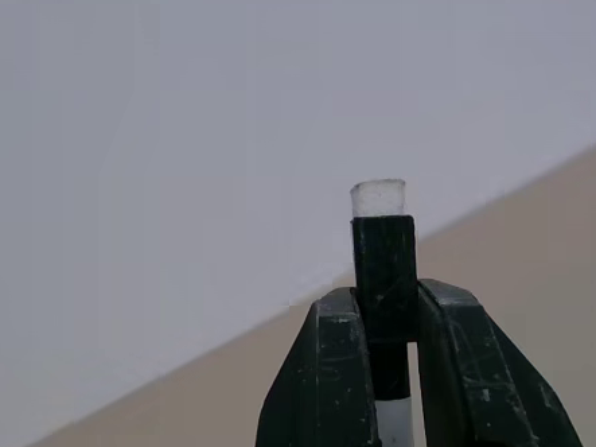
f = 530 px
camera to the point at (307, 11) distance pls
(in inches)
22.0 inches
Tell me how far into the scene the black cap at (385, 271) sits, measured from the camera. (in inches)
3.7 inches
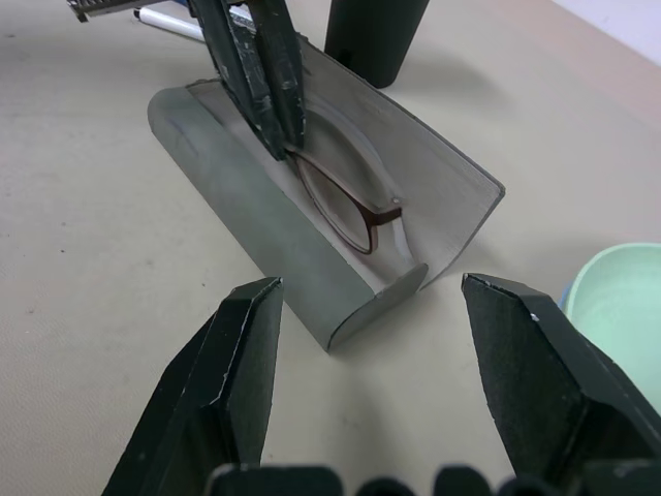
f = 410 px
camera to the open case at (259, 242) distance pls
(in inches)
6.6 inches
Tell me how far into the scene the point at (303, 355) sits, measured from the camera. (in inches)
6.3 inches
